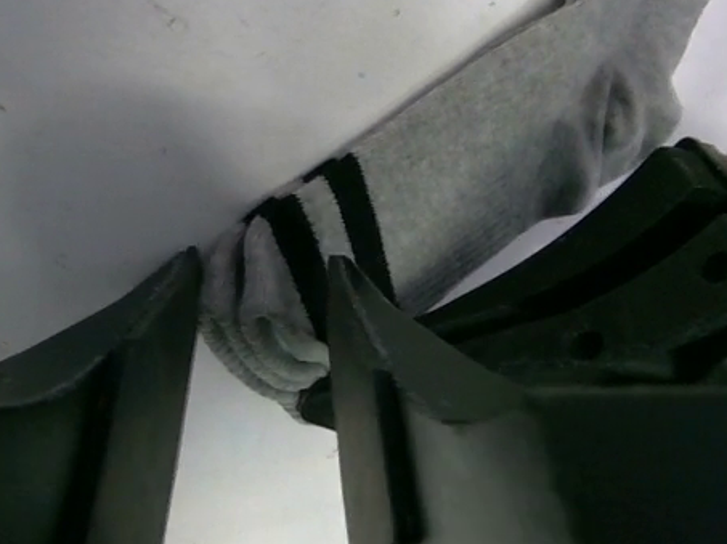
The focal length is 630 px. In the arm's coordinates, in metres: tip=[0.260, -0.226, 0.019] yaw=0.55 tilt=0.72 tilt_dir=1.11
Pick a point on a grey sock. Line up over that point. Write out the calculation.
Grey sock: pixel (549, 114)
Spot straight below the gripper: (250, 258)
Error right in the image: about 0.111 m
Error up in the image: about 0.011 m
Image right, in the arm's axes = (cos(yaw), sin(yaw)) = (cos(0.55), sin(0.55)) = (0.853, 0.523)
Image up, in the arm's axes = (-sin(yaw), cos(yaw)) = (-0.523, 0.853)
Move = error right * image right + error up * image up = 0.111 * (0.853, 0.523) + 0.011 * (-0.523, 0.853) = (0.089, 0.067) m
New position = tip + move = (0.260, -0.226) + (0.089, 0.067) = (0.349, -0.159) m
Distance to move = sqrt(0.089^2 + 0.067^2) = 0.111 m
Already lined up (within 0.02 m)? 0.111 >= 0.02, so no
